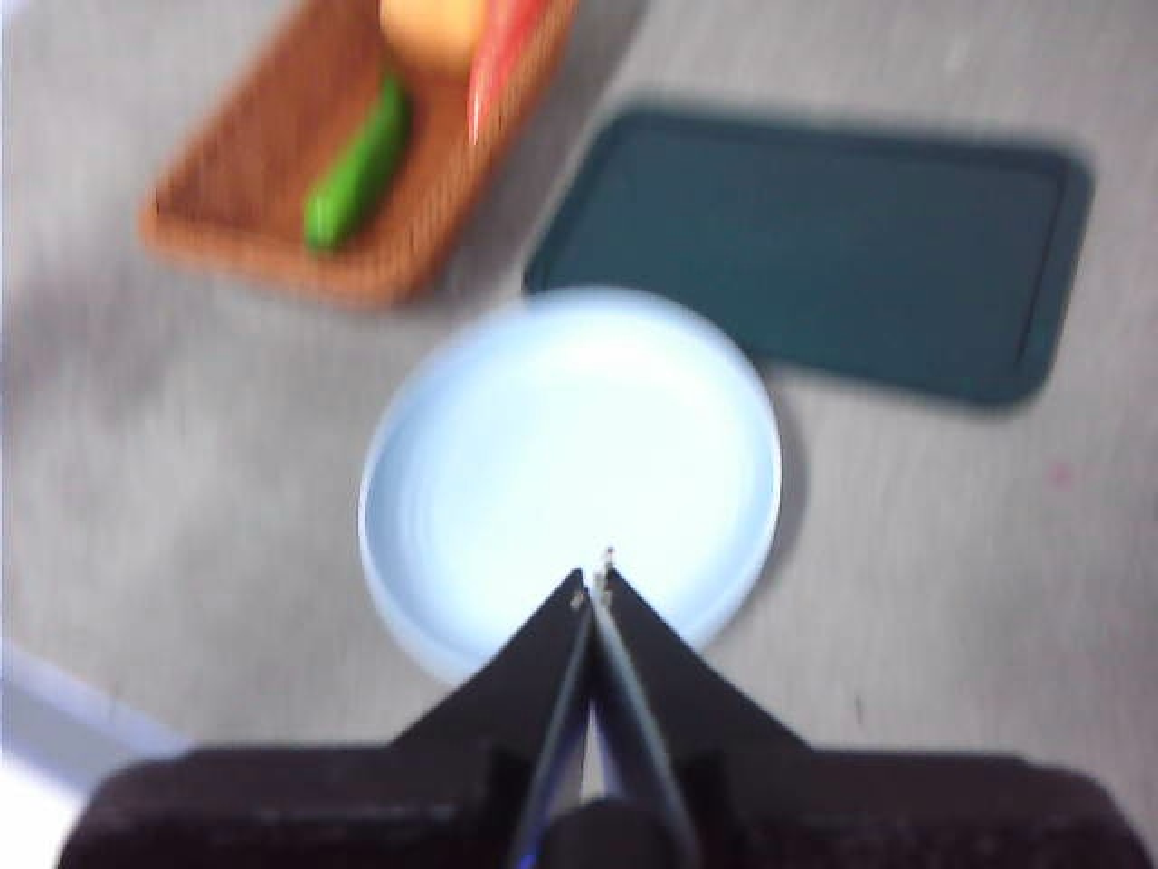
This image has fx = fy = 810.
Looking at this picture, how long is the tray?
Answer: 26.7 centimeters
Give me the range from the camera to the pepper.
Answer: 48.3 centimeters
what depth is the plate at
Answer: 41.0 centimeters
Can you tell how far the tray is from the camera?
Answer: 42.7 centimeters
